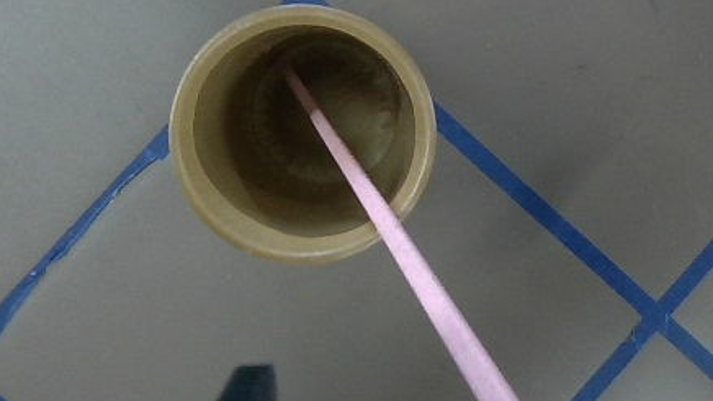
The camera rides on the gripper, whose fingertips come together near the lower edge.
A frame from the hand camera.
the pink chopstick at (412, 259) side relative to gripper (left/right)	left
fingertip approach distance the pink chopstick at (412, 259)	5.7 cm
